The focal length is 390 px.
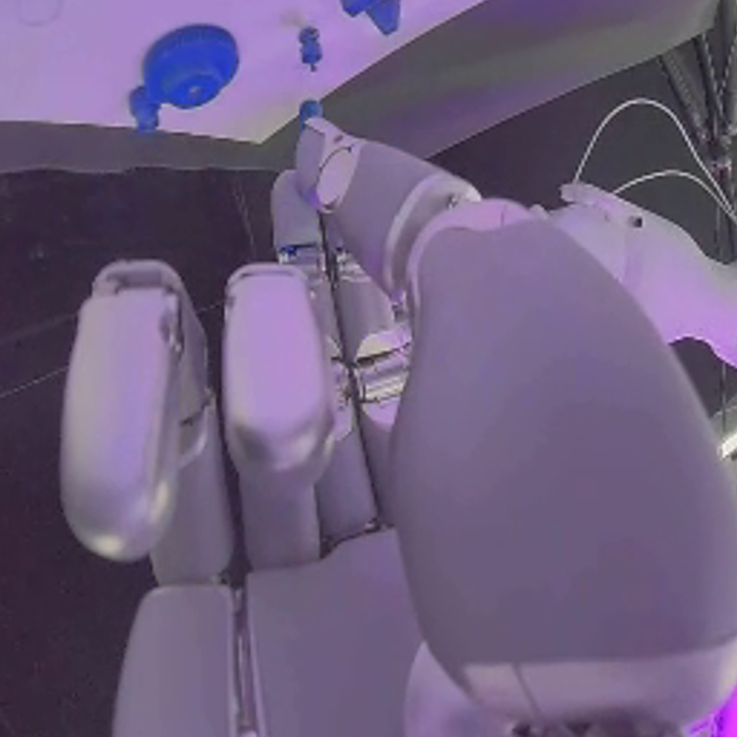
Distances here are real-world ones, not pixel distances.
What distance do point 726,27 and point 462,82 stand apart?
493 millimetres

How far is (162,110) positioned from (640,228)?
40.1 cm

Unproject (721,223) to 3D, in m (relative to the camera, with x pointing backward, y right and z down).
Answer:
(-0.465, 0.607, -0.185)

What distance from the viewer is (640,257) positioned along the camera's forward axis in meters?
0.271

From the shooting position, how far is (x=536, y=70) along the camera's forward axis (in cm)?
41.3

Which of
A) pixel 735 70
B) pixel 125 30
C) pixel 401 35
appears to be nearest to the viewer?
pixel 125 30

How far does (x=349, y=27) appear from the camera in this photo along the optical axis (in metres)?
0.229

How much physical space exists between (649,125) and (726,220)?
201mm

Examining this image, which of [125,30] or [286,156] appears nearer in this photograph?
[125,30]

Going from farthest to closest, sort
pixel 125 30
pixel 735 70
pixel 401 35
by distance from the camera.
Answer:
pixel 735 70, pixel 401 35, pixel 125 30

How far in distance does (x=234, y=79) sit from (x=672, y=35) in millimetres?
603

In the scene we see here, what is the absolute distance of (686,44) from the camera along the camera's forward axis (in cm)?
44.4

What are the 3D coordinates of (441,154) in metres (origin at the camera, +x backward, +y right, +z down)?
(-0.704, 0.138, -0.338)

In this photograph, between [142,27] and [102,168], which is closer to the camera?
[142,27]

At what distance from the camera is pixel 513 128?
62.1cm

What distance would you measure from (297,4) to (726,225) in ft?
2.365

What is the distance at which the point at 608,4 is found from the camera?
265mm

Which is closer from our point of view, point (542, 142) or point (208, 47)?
point (208, 47)

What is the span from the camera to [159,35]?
176mm

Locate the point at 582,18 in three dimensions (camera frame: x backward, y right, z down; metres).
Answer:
(-0.291, 0.215, -0.291)

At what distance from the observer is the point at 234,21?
0.189m

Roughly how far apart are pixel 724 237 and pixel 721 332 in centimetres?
32.8

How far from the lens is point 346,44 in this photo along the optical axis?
25.1 cm
